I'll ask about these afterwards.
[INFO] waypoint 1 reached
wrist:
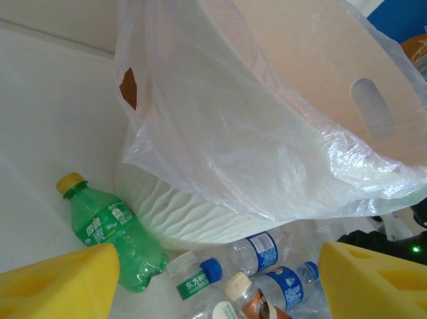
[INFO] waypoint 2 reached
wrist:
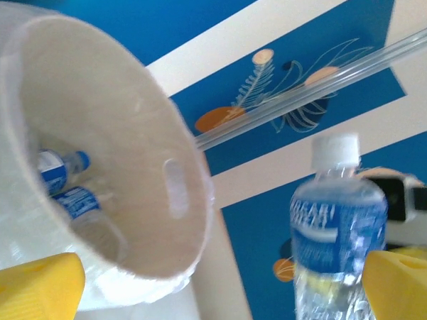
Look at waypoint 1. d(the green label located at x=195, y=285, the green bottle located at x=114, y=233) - 11.7 centimeters
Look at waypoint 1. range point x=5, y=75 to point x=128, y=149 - 33.7 centimeters
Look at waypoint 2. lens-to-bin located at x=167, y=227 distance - 35.9 centimeters
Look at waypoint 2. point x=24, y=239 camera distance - 15.7 centimeters
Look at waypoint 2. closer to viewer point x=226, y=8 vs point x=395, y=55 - point x=226, y=8
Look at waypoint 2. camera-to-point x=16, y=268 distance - 8.0 centimeters
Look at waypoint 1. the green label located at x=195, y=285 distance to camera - 31.7 centimeters
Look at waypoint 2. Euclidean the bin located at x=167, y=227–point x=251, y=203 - 52.9 centimeters
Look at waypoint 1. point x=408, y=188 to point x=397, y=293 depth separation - 9.4 centimeters
